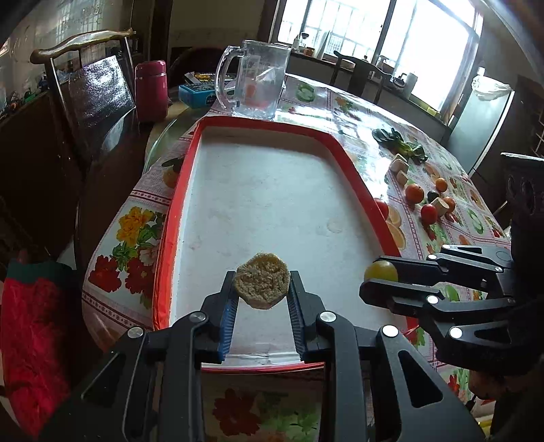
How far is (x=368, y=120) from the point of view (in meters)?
0.46

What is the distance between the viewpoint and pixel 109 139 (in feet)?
1.03

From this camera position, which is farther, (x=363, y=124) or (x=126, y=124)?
(x=363, y=124)

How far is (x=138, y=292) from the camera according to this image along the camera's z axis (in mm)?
139

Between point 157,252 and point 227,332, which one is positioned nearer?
point 227,332

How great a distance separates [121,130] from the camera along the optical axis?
338mm

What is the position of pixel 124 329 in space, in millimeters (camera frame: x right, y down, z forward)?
(-105, 82, 120)

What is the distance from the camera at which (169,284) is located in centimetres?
13.1

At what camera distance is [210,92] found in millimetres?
348

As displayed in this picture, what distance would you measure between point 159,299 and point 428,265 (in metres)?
0.18

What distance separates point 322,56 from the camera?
4.009ft

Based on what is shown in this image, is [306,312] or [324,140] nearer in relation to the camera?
[306,312]

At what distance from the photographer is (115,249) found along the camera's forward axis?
0.513 ft

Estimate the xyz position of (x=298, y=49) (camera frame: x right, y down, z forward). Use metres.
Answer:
(0.284, -1.354, 1.203)

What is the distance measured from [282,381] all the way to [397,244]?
205 mm

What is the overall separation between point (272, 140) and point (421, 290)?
27.8cm

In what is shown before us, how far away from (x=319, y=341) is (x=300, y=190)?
0.640 feet

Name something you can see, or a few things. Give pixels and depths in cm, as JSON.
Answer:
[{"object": "tomatoes", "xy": [428, 213], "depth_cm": 25.3}]
